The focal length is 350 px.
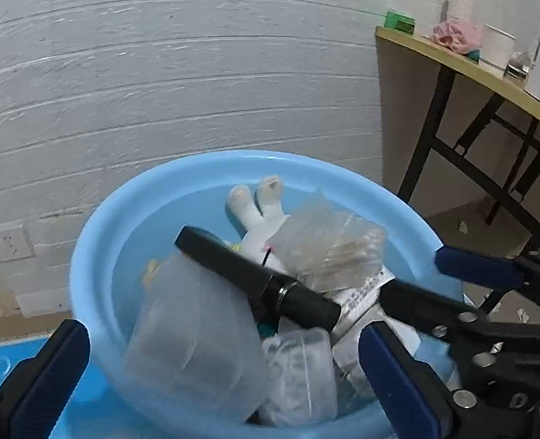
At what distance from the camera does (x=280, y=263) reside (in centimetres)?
23.9

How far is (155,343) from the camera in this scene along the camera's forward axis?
120mm

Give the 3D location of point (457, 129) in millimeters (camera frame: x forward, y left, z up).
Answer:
(1035, -650, 303)

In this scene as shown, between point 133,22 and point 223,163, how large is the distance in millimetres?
357

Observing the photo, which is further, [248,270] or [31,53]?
[31,53]

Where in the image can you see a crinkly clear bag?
(334, 242)

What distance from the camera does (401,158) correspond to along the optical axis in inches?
39.03

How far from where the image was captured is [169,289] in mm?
161

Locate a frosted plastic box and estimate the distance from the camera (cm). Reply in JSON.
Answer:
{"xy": [185, 333], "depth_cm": 13.0}

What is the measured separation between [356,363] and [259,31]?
1.918ft

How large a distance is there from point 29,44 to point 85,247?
0.441m

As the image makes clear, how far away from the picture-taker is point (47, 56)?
42.1 cm

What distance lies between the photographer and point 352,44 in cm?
67.4

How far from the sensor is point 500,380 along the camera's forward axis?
88 millimetres

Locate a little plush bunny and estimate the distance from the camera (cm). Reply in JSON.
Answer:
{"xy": [259, 210], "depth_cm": 30.9}

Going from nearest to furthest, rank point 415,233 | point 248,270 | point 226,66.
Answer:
point 248,270 → point 415,233 → point 226,66

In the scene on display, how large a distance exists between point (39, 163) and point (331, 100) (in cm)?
62.1

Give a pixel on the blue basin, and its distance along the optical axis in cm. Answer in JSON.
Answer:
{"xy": [108, 220], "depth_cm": 21.7}

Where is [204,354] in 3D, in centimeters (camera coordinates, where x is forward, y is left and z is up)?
(12.8, 2.5, -5.3)

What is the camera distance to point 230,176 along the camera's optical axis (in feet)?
0.995

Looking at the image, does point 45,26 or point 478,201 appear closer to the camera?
point 45,26
